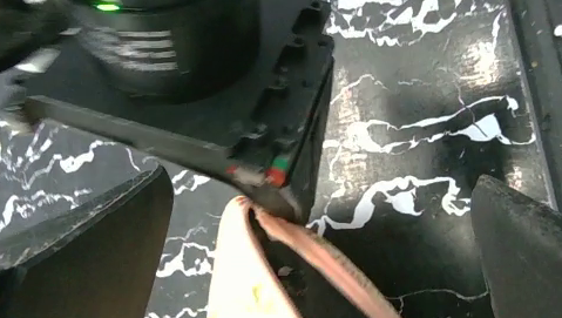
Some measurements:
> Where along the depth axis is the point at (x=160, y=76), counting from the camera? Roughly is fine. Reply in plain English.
Close to 0.15m.
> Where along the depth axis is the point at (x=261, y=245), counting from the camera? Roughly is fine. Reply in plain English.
Close to 0.24m.
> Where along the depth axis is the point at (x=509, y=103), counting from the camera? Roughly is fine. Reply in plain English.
Close to 0.26m.
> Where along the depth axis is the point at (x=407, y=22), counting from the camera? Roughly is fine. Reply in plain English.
Close to 0.30m.
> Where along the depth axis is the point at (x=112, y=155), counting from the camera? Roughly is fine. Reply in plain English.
Close to 0.46m.
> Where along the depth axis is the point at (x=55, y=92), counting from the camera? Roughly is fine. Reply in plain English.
Close to 0.16m.
